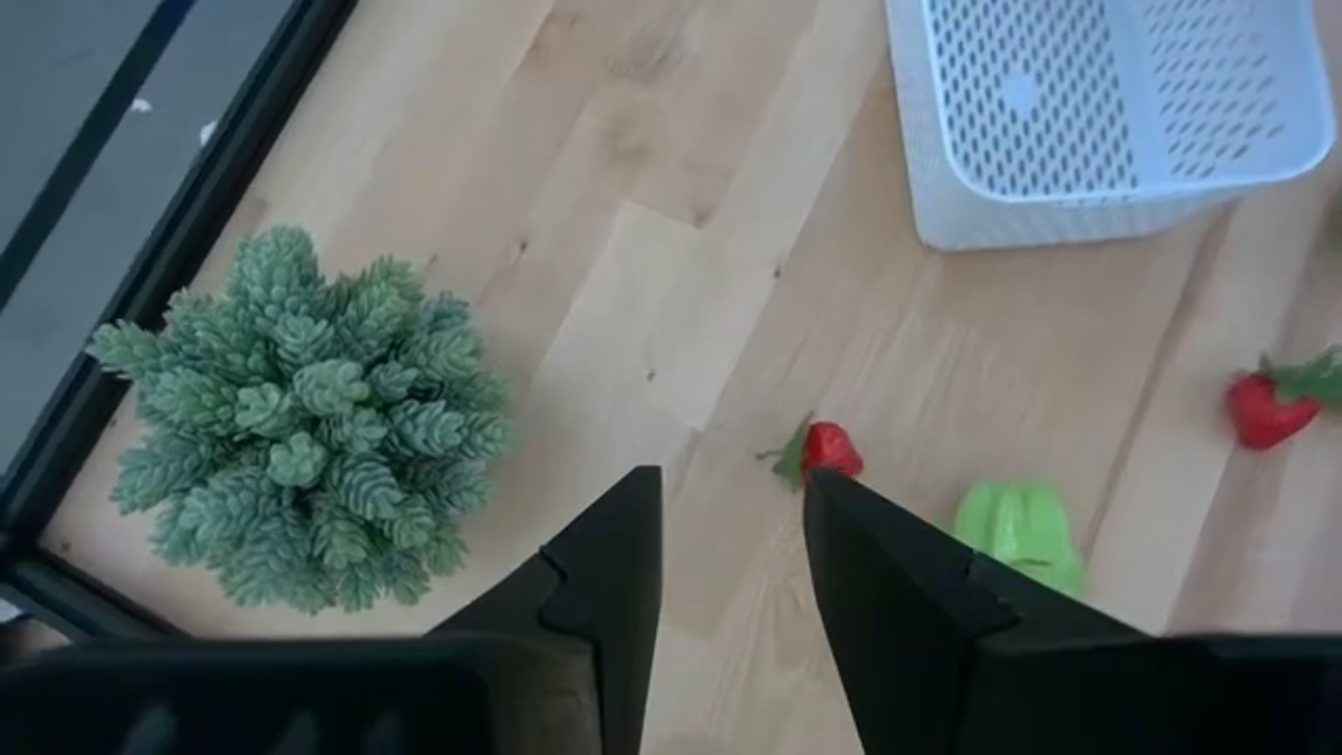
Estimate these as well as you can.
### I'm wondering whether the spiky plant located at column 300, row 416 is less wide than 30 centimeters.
yes

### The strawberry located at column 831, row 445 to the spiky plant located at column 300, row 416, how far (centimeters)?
21.8 centimeters

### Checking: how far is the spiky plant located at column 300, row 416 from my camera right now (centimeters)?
23.3 centimeters

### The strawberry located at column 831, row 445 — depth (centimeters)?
31.5 centimeters

